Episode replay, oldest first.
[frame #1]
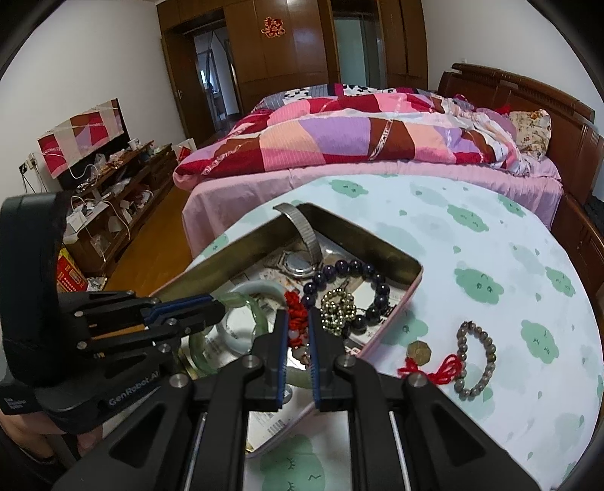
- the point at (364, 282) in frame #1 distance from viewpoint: 8.7 inches
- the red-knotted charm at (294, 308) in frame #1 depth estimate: 4.8 inches
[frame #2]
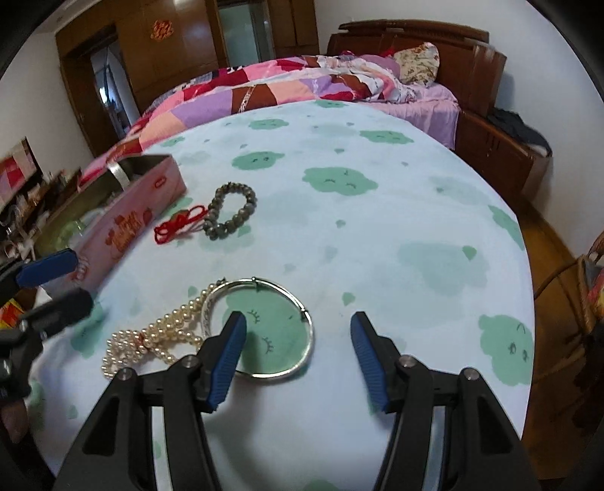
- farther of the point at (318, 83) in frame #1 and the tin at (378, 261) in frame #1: The point at (318, 83) in frame #1
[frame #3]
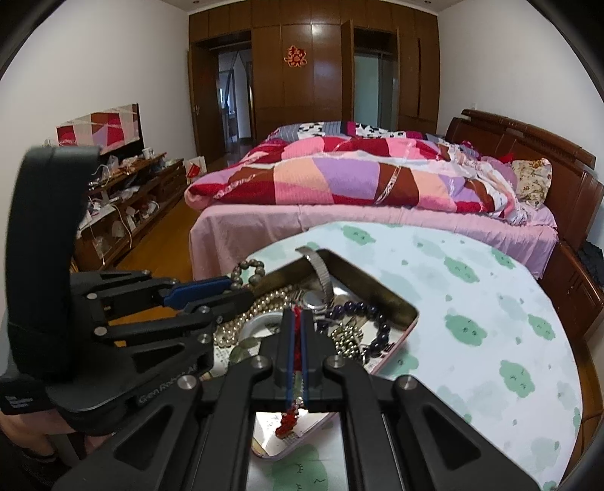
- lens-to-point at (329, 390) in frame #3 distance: 2.7 inches
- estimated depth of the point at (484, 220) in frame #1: 9.9 inches
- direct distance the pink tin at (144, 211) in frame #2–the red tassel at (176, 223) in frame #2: 2.2 inches
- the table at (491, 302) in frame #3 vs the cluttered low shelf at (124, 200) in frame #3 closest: The table
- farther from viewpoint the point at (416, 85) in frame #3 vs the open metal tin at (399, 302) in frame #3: The point at (416, 85) in frame #3
